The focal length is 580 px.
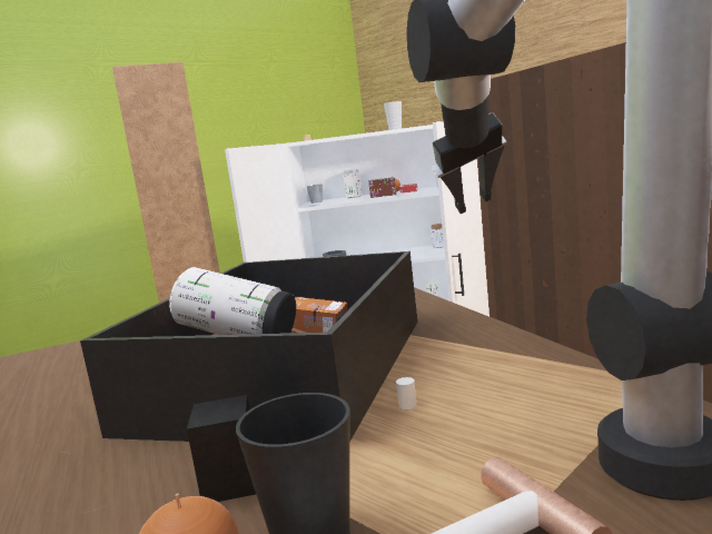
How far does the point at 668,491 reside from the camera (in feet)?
1.445

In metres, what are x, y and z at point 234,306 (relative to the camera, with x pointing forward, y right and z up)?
(0.676, -0.142, -0.046)

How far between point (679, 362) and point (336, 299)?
614mm

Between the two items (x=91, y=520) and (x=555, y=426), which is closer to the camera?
(x=91, y=520)

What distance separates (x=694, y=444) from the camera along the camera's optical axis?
452 mm

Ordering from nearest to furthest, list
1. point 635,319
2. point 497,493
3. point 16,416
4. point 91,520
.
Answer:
point 635,319 → point 497,493 → point 91,520 → point 16,416

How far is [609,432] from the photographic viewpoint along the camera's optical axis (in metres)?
0.485

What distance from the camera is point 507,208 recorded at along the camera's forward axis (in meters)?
1.295

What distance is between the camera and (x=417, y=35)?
55.1 cm

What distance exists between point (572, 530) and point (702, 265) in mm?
211

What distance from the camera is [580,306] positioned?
3.722 ft

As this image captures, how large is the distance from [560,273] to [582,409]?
61.4 centimetres

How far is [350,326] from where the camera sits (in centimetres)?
61.9

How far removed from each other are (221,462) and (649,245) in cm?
39.2

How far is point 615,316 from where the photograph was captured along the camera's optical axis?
0.449m

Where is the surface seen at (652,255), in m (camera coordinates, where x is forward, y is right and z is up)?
(0.423, 0.217, 0.009)

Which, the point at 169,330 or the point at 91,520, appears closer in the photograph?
the point at 91,520
